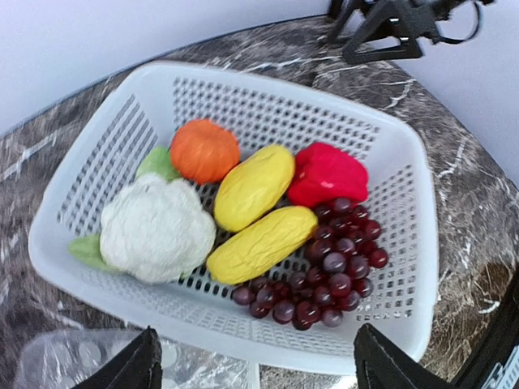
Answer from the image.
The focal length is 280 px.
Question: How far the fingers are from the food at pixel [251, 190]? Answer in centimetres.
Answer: 19.4

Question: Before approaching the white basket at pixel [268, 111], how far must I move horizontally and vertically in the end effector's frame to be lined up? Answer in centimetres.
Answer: 1.4 right; 4.9 up

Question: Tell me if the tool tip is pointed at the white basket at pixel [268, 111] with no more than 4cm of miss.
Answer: nope

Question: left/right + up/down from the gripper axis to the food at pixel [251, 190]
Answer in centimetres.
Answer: 0.4 left; 2.0 down

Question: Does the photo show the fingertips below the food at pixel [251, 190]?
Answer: yep

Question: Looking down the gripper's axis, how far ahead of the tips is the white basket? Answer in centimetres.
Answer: 26.2

